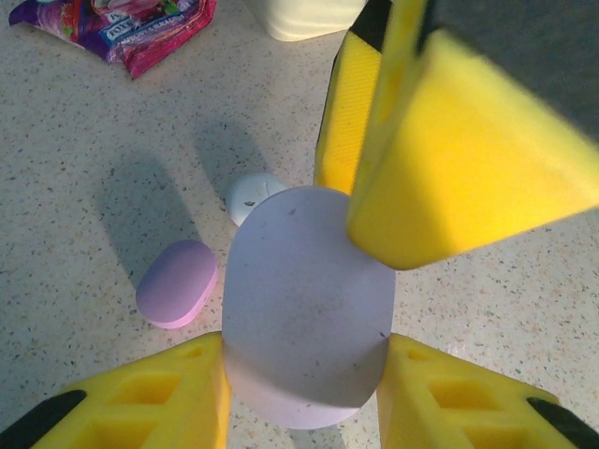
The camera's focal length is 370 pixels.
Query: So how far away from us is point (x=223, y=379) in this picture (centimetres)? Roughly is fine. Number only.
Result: 8
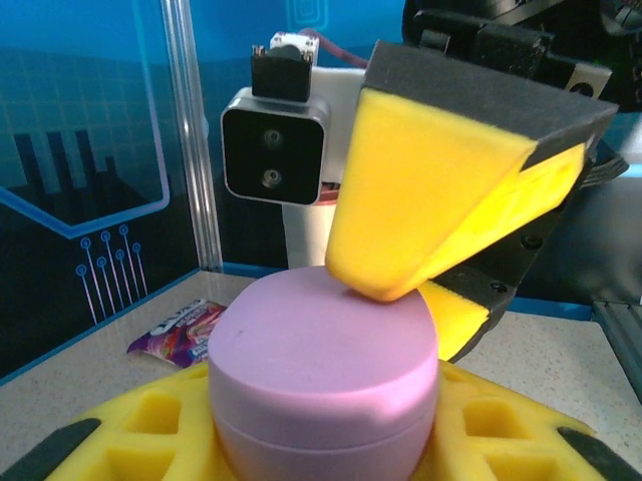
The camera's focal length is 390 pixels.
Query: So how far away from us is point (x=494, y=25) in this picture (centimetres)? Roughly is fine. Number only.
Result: 12
